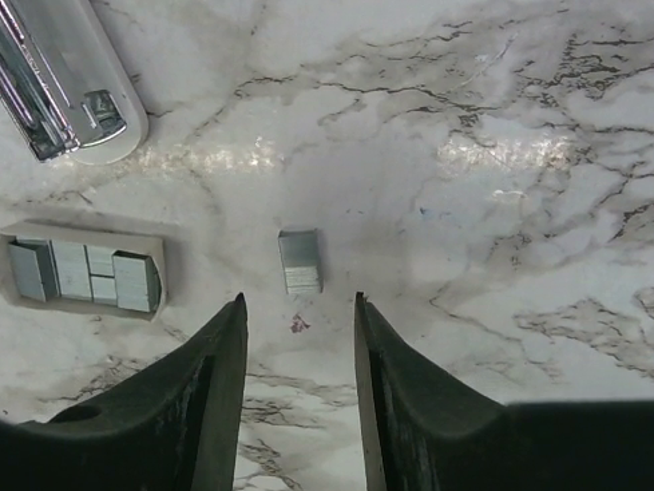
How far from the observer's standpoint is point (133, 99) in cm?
15.9

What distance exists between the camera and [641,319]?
0.617 feet

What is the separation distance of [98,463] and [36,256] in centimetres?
15.4

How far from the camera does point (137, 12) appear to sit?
0.154 meters

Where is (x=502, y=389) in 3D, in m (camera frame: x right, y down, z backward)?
(0.069, 0.057, -0.208)

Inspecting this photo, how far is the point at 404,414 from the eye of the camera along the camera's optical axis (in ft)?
0.232

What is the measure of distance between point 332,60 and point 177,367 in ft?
0.335

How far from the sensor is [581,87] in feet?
0.506

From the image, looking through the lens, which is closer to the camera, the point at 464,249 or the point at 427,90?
the point at 427,90

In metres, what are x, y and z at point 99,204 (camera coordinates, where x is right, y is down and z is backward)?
(-0.080, -0.015, -0.184)

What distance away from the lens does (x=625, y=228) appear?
0.567 feet

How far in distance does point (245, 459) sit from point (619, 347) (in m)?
0.163

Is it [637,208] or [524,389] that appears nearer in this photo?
[637,208]

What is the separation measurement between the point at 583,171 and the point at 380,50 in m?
0.075

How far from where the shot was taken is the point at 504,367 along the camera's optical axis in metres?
0.202

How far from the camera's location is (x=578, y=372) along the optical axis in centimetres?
20.1

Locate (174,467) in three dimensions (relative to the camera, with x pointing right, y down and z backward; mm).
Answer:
(-22, 32, -76)

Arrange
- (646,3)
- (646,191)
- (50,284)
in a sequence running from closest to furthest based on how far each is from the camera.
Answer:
(646,3) → (646,191) → (50,284)

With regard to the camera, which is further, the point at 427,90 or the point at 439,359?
the point at 439,359

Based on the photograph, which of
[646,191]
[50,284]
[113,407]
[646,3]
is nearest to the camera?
[113,407]

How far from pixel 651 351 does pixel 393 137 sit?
127mm

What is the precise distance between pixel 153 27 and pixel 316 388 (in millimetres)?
145

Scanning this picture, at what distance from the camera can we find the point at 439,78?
15.6 centimetres
